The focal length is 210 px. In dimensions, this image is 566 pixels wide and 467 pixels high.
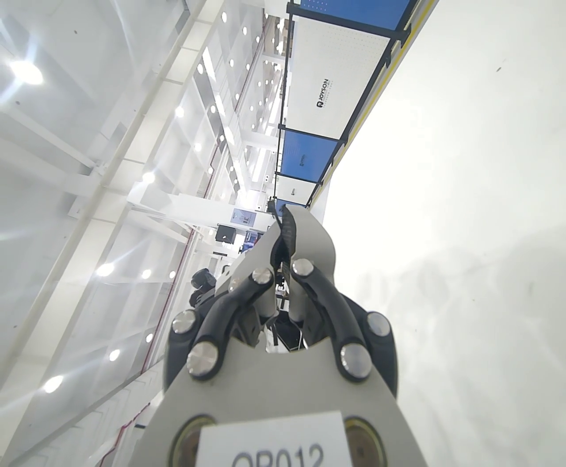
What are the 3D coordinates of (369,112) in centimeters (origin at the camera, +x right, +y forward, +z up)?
(95.9, 230.8, 128.8)

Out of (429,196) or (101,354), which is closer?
(429,196)

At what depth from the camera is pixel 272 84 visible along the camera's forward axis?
23.453ft

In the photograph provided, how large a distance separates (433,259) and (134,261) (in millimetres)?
6676

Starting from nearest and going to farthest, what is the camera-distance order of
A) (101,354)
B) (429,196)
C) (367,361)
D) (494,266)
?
(367,361) < (494,266) < (429,196) < (101,354)

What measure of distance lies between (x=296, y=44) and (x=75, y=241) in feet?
17.70

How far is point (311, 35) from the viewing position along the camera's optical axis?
1.97m

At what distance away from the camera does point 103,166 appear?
4.38 meters

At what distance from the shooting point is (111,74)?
4.11m

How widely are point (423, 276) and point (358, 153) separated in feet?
1.21

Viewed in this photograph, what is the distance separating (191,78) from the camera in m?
5.22

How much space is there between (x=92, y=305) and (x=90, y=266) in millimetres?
1138

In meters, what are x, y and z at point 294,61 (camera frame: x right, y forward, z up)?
(0.096, 2.207, 1.796)

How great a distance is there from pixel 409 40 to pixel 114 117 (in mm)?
5597

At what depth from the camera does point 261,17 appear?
6883 millimetres

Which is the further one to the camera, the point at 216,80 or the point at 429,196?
the point at 216,80

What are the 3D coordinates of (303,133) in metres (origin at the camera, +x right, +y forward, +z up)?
(0.268, 3.066, 1.379)

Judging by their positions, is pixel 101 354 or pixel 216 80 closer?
pixel 101 354

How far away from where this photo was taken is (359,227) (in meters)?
0.39

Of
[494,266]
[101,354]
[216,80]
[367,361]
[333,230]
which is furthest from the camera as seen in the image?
[216,80]

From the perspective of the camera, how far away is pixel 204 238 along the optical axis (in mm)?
7209

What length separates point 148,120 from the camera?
4.75 m

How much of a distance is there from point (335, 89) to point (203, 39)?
5172 mm
